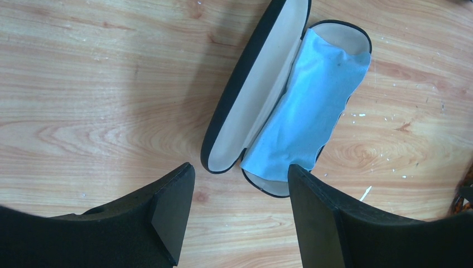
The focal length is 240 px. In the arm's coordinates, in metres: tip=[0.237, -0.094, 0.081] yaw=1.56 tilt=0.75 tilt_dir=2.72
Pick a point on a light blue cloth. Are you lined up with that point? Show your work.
Light blue cloth: at (329, 71)
Going straight down, the gripper lands at: (220, 149)
Offset right in the picture: about 0.099 m
Offset up in the picture: about 0.063 m
Picture right, in the arm's axes = (cos(yaw), sin(yaw)) = (cos(1.56), sin(1.56)) = (0.011, 1.000)
Picture up, in the arm's axes = (-sin(yaw), cos(yaw)) = (-1.000, 0.011)
Move = offset right * picture right + offset up * picture up = 0.099 * (0.011, 1.000) + 0.063 * (-1.000, 0.011) = (-0.062, 0.100) m
New position = tip + move = (0.237, -0.094) + (-0.062, 0.100) = (0.175, 0.006) m
Length of the move = sqrt((-0.062)^2 + 0.100^2) = 0.118 m
Lined up (within 0.02 m)? 0.118 >= 0.02, so no
